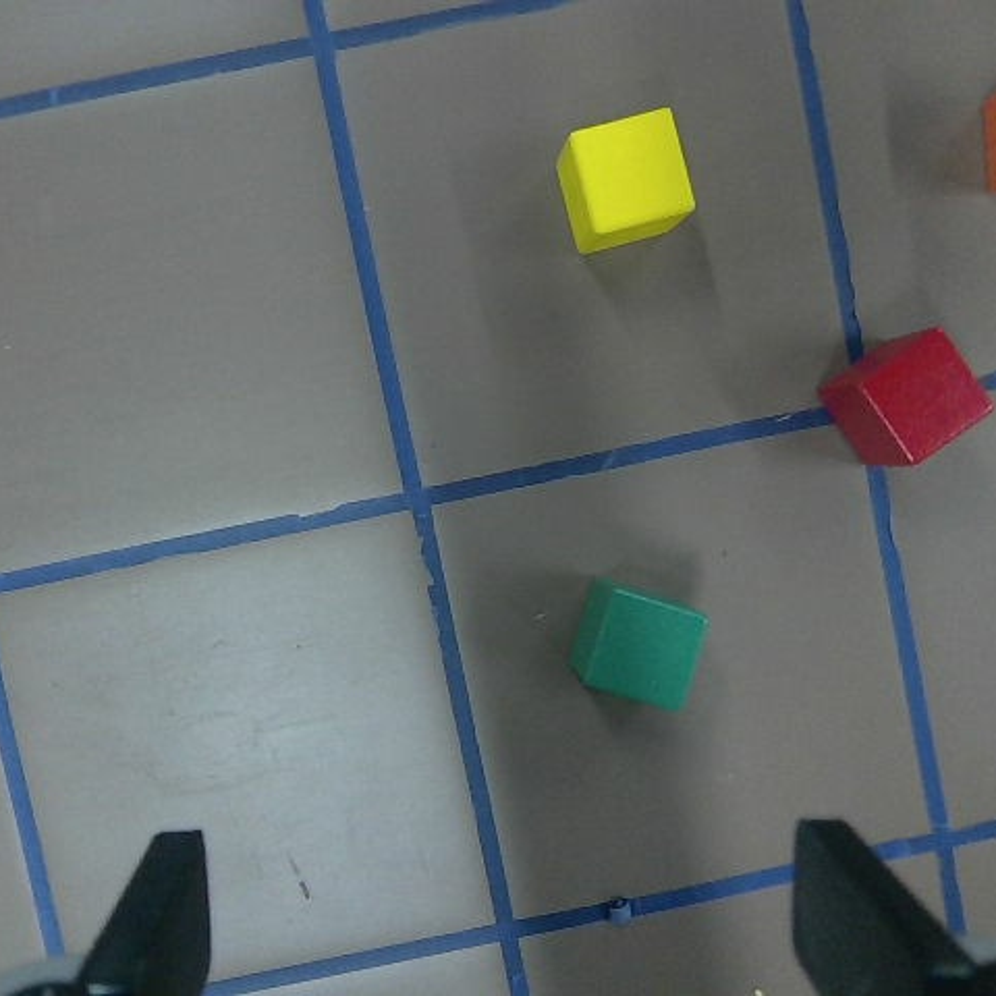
[INFO] the green cube seen at x=642, y=642 left-right relation to gripper: Right.
[INFO] the yellow cube seen at x=623, y=171 side relative to gripper (left/right): Right.
[INFO] finger-to-red block seen at x=914, y=395 gap: 37.3 centimeters.
